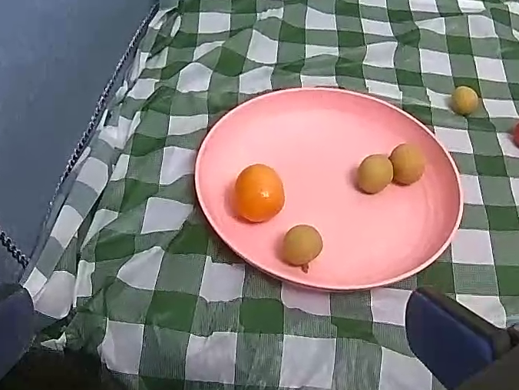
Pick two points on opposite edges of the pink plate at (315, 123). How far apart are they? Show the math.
True size: about 20.2 cm
Opposite edges: (196, 189), (461, 189)
Size in the image = 461 - 196 = 265 px
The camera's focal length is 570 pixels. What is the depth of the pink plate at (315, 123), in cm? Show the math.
Distance = focal length * true size / size in the image = 570 * 20.2 / 265 = 43.4 cm
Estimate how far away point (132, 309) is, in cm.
34.1
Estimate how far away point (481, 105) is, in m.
0.527
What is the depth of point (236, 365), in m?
0.322
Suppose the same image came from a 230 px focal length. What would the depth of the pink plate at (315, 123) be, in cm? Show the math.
Distance = focal length * true size / size in the image = 230 * 20.2 / 265 = 17.5 cm
